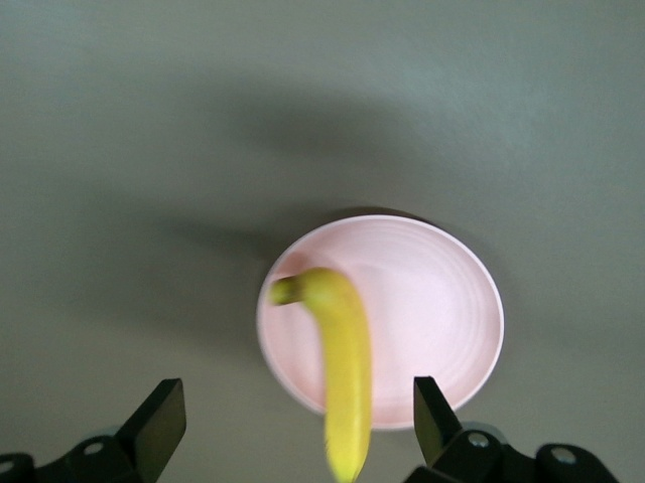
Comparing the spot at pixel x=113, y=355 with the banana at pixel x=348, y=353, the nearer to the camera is the banana at pixel x=348, y=353.
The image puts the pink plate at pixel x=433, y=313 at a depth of 33.0 cm.
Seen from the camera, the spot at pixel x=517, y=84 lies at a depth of 27.4 cm.
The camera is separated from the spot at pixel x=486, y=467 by 9.3 cm.
